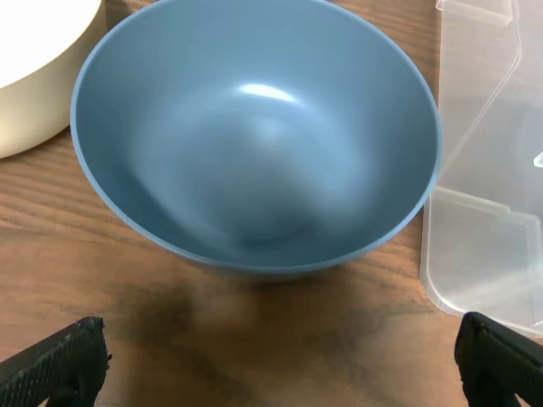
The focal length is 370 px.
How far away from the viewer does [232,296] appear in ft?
0.626

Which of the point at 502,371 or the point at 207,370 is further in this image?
the point at 207,370

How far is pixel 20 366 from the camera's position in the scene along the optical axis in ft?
0.232

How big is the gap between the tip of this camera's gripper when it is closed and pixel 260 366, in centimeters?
9.4

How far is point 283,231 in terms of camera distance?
205mm

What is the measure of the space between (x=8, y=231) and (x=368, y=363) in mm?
199

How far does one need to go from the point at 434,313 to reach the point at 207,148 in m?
0.161

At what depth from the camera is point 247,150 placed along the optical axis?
0.749 ft

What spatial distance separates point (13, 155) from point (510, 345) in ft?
0.819

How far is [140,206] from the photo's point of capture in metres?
0.178

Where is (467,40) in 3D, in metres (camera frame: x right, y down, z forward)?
(0.165, -0.138, 0.306)

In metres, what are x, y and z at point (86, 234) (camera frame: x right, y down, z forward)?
(-0.099, 0.017, 0.197)

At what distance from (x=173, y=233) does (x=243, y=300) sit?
50 millimetres

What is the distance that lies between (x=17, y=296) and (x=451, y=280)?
8.96 inches

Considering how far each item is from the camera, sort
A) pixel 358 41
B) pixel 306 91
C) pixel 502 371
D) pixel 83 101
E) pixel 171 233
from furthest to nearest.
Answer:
pixel 306 91, pixel 358 41, pixel 171 233, pixel 83 101, pixel 502 371

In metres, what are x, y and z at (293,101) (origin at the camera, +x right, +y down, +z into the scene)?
(0.015, -0.068, 0.244)

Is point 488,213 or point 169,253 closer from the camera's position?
point 169,253

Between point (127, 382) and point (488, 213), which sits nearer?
point (127, 382)

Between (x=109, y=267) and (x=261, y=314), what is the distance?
0.272 ft

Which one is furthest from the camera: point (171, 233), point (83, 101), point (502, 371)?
point (171, 233)

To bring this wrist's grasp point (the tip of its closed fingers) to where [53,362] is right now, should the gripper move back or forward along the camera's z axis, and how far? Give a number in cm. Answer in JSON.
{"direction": "back", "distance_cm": 1.7}

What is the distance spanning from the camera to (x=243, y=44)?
0.226 m

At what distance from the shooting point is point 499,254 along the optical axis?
215 millimetres

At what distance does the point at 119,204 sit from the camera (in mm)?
145

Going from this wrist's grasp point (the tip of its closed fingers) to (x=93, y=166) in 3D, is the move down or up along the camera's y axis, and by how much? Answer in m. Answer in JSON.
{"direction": "up", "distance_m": 0.049}

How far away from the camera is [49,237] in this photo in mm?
194

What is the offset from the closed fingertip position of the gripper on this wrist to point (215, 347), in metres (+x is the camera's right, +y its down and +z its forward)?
(-0.027, 0.036, 0.083)
